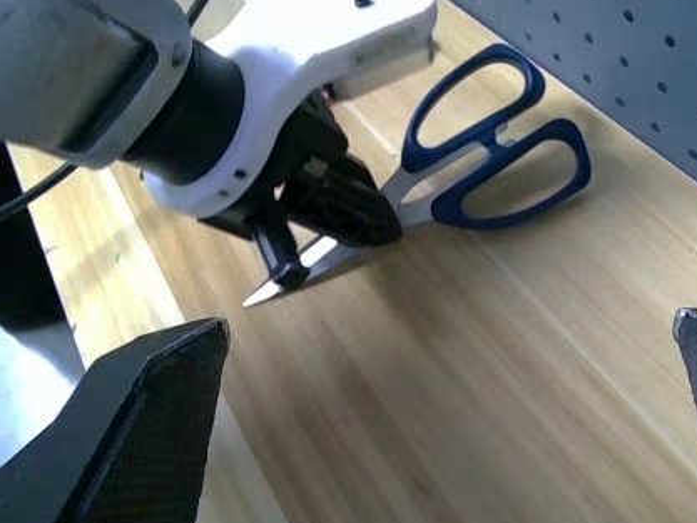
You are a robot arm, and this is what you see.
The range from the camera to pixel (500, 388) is 25.9 centimetres.
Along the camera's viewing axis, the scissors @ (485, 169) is 30.8 centimetres out.
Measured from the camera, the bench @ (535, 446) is 24.1 centimetres away.
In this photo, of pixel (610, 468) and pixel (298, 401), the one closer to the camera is pixel (610, 468).
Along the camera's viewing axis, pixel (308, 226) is 28.3 centimetres out.
